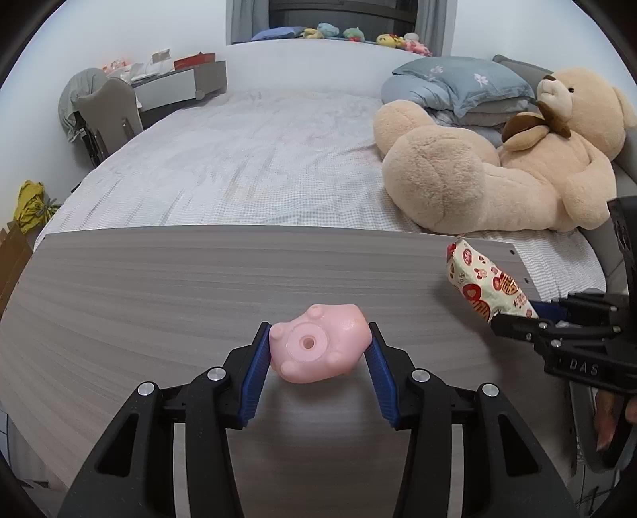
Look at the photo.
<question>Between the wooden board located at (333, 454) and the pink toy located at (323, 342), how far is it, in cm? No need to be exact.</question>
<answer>around 9 centimeters</answer>
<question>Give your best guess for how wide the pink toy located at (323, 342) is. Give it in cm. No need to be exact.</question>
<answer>around 4 centimeters</answer>
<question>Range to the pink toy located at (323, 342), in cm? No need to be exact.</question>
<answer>around 10 centimeters</answer>
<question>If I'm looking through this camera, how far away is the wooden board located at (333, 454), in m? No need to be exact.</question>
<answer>around 0.12 meters</answer>
